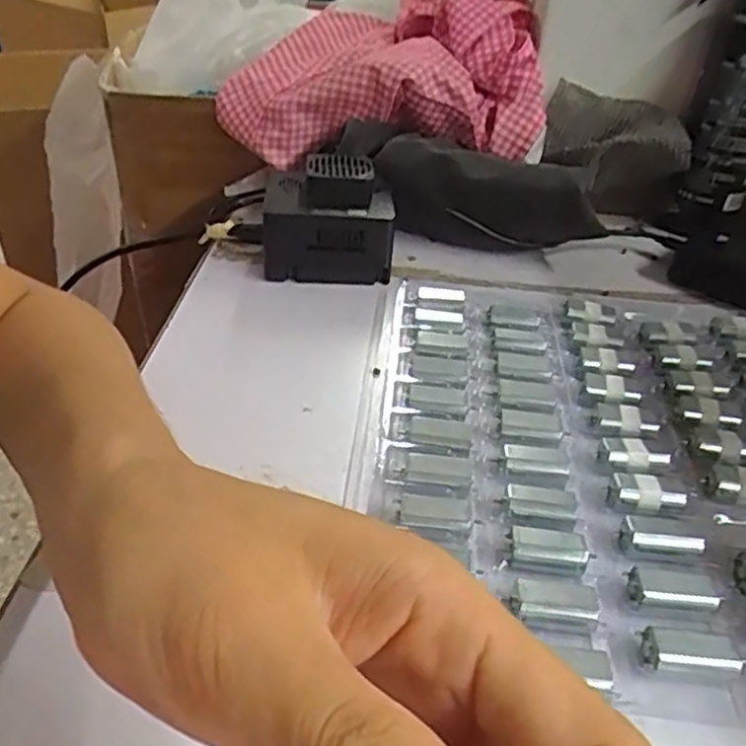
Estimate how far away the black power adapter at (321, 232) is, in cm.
44.6
